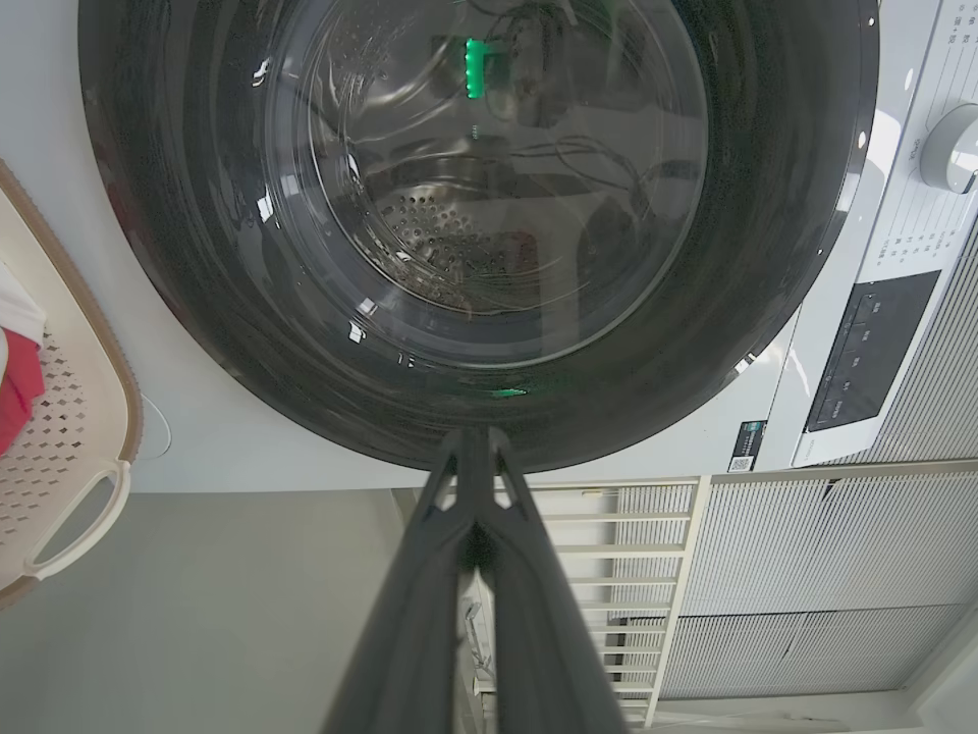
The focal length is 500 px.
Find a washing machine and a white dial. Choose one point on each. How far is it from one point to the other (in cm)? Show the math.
Washing machine: pixel (574, 222), depth ≈ 37.8 cm
White dial: pixel (967, 146), depth ≈ 32.3 cm
Difference across the image ≈ 26.4 cm
Depth difference = 37.8 - 32.3 = 5.5 cm
Straight-line distance = √(difference across the image² + depth difference²) = √(26.4² + 5.5²) = 27.0 cm
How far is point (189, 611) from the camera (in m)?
0.705
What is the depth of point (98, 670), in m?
0.544
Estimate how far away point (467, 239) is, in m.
0.398
